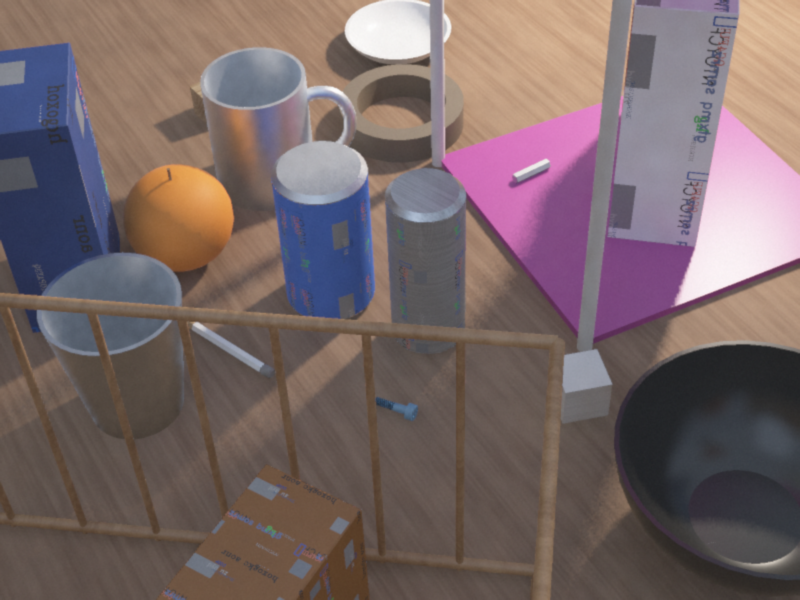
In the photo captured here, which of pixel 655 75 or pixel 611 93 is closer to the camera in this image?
pixel 611 93

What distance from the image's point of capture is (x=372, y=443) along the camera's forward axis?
696 mm

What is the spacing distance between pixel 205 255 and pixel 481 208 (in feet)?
0.73

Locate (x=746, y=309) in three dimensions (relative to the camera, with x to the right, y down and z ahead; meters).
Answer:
(0.253, 0.007, 0.923)

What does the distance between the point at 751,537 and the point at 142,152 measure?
0.59 metres

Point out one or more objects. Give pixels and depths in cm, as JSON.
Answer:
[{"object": "pencil", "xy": [232, 349], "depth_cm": 90.1}, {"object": "bowl", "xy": [393, 31], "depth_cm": 118.1}]

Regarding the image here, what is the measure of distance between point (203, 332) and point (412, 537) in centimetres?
23.0

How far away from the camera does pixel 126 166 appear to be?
1060mm

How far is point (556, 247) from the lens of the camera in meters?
0.96

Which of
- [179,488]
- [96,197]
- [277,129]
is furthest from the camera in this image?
[277,129]

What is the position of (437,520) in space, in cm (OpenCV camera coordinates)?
(2.4, 14.0, 80.2)

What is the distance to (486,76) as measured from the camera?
113.4 cm

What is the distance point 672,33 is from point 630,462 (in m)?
0.28

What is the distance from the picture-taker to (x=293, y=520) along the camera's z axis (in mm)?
628

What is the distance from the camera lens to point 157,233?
3.012 ft

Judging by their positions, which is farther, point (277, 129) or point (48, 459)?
point (277, 129)

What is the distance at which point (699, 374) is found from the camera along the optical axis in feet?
2.67

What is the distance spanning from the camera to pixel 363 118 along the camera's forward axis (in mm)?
1057
